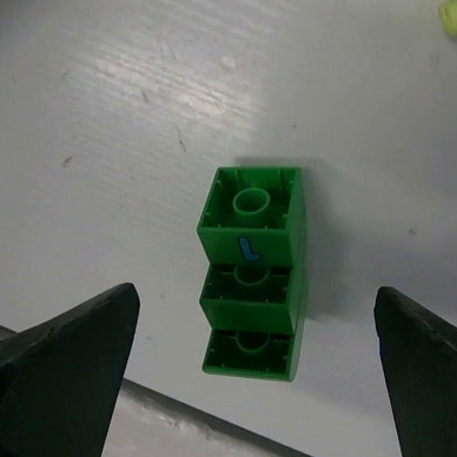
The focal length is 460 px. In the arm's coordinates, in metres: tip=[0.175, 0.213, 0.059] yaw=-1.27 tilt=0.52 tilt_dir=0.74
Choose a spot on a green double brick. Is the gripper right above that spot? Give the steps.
Green double brick: at (252, 224)
Where the gripper would land: (266, 275)
Gap right in the image ≈ -0.005 m
Gap up in the image ≈ 0.018 m
Image right, in the arm's axes = (cos(yaw), sin(yaw)) = (cos(-1.27), sin(-1.27)) = (0.296, -0.955)
Image up, in the arm's axes = (-sin(yaw), cos(yaw)) = (0.955, 0.296)
Move = gap right · image right + gap up · image up = -0.005 · (0.296, -0.955) + 0.018 · (0.955, 0.296) = (0.016, 0.010) m
Goal = tip + move = (0.175, 0.213) + (0.016, 0.010) = (0.191, 0.223) m
Length of the move = √(0.016² + 0.010²) = 0.019 m
Lined up (within 0.02 m)? 0.019 < 0.02, so yes
